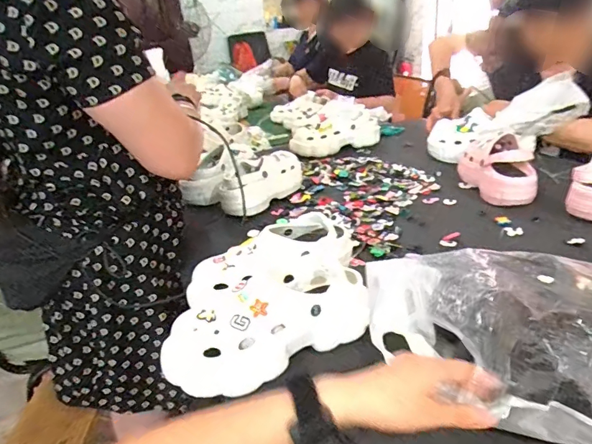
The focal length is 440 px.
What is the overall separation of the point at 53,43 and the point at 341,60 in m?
1.70

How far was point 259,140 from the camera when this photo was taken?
157.6 cm

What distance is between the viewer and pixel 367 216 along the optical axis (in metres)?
0.91

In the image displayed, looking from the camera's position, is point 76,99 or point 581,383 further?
point 76,99

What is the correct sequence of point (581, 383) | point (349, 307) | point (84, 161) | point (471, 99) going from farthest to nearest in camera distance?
point (471, 99) > point (84, 161) > point (349, 307) > point (581, 383)

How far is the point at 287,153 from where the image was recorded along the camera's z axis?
108.5cm

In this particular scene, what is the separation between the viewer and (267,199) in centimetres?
96.3

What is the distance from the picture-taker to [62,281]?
28.56 inches

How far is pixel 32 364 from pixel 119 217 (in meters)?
0.71

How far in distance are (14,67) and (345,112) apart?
35.35 inches

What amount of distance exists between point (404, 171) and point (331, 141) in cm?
27.5

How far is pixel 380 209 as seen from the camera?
93.7 cm

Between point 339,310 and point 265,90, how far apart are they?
2.23 m

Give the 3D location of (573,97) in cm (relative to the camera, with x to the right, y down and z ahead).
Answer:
(65.7, -29.4, 103.9)

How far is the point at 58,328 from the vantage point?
2.511 ft

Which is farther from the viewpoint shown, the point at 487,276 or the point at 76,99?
the point at 76,99

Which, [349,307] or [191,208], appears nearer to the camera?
[349,307]

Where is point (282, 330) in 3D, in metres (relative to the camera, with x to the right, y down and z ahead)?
(-0.017, 0.132, 0.534)

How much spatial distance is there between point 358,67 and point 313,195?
49.56 inches

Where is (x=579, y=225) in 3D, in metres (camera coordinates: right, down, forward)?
(0.516, 0.006, 0.800)

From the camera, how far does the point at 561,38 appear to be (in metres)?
1.16

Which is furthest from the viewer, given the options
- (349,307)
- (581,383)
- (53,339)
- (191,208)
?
(191,208)

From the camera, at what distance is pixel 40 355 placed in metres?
1.15
